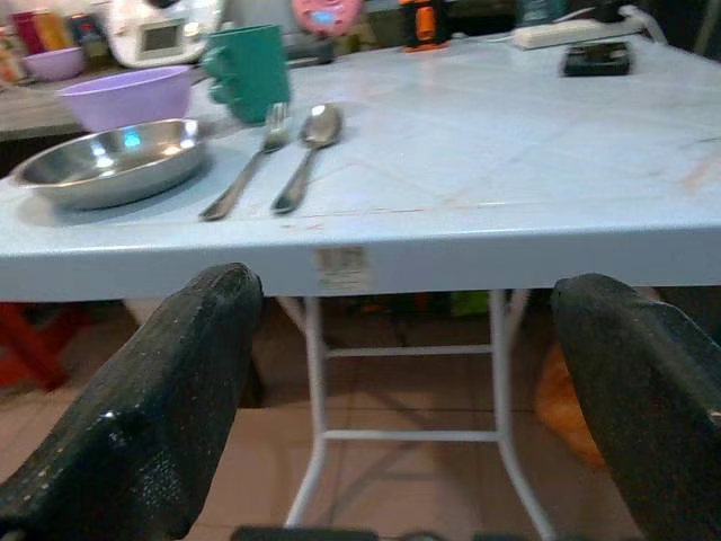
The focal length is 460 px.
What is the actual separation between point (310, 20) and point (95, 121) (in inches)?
19.79

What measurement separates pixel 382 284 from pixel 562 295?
0.577 ft

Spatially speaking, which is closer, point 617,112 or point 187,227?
point 187,227

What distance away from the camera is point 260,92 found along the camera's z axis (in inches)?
18.61

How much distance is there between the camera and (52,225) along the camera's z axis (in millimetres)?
334

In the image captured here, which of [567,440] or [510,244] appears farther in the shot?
[567,440]

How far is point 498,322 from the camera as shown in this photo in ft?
2.423

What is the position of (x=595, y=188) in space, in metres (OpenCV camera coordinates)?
(0.142, -0.045, 0.276)

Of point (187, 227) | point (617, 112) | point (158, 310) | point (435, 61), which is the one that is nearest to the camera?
point (158, 310)

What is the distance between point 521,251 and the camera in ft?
0.830

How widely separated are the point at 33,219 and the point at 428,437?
30.62 inches

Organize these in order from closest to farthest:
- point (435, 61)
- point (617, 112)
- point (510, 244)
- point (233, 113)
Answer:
point (510, 244)
point (617, 112)
point (233, 113)
point (435, 61)

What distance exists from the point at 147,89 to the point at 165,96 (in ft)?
0.064

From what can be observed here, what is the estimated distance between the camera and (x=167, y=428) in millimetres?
61

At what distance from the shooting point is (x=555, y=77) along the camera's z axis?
527mm

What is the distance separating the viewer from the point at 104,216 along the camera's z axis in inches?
13.26

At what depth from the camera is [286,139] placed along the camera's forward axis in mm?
426

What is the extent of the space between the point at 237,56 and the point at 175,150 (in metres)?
0.112

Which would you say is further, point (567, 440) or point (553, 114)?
point (567, 440)

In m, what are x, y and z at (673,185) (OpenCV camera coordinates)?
(0.184, -0.046, 0.268)

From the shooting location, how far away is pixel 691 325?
0.071 metres

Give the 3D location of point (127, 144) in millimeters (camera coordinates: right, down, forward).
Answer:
(-222, -113, 433)
